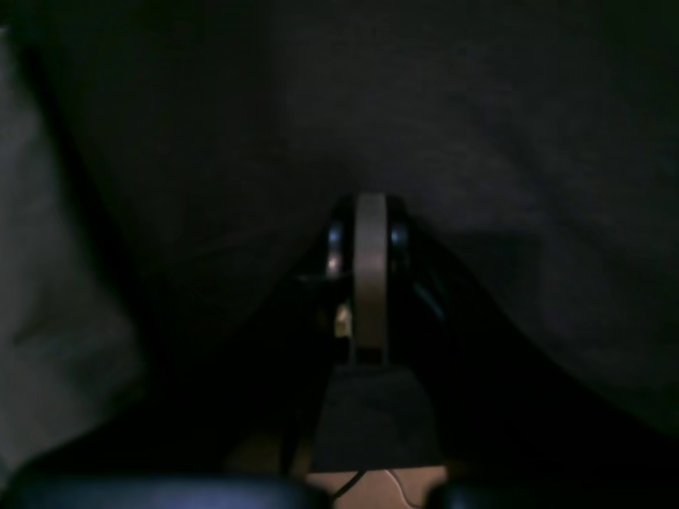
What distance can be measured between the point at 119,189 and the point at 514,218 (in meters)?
0.173

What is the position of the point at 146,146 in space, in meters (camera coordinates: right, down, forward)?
(-0.083, -0.047, 0.178)

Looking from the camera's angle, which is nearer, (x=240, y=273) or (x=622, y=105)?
(x=622, y=105)

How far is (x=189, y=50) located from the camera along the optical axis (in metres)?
0.162

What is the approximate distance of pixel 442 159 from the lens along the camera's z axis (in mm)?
148

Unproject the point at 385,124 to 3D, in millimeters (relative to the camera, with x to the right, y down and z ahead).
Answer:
(18, -51, 150)

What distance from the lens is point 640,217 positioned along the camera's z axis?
5.35 inches

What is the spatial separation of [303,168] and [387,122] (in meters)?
0.039

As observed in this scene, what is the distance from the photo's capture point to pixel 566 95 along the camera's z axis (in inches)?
5.21

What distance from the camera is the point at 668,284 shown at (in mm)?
139

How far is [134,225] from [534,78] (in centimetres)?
18.0

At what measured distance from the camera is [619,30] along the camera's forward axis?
12.4 cm

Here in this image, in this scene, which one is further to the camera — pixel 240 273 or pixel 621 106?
pixel 240 273

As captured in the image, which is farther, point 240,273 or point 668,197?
point 240,273

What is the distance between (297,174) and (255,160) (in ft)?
0.062

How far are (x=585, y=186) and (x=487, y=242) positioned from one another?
0.136ft

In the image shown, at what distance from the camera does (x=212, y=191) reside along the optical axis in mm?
175

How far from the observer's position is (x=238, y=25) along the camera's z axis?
0.154m

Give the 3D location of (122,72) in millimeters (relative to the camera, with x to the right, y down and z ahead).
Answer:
(-91, -77, 172)

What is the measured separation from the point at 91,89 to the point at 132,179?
4.1 cm

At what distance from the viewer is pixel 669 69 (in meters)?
0.123
